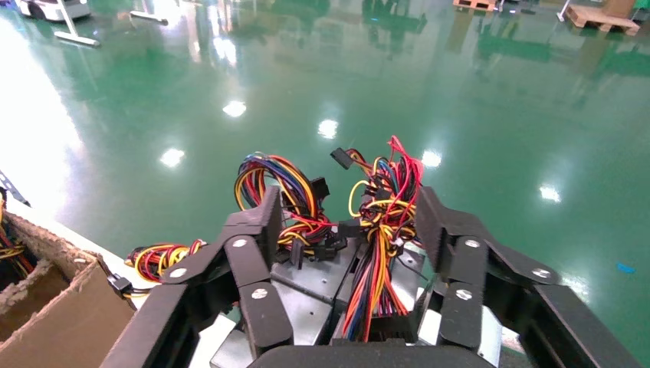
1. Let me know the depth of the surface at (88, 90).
2.41 m
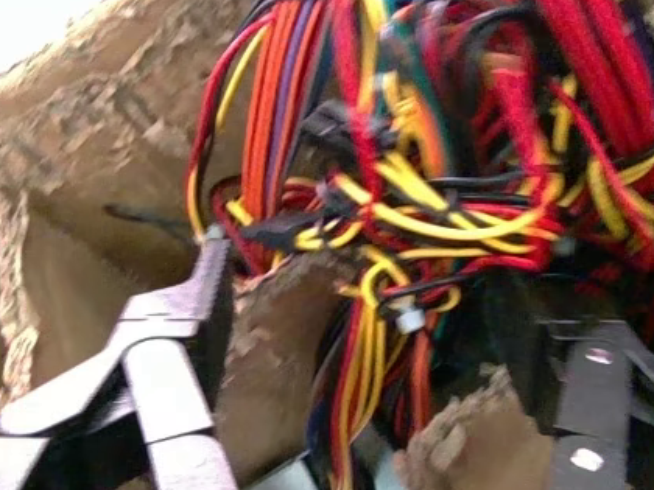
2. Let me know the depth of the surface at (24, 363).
0.17 m
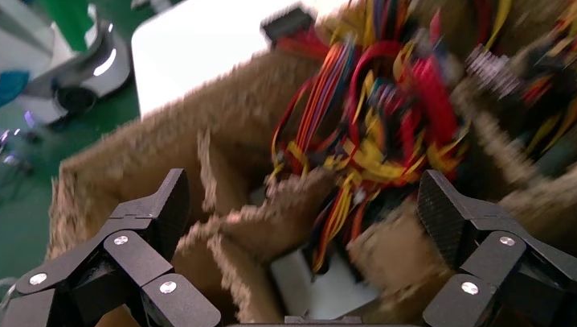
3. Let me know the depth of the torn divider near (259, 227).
0.26 m
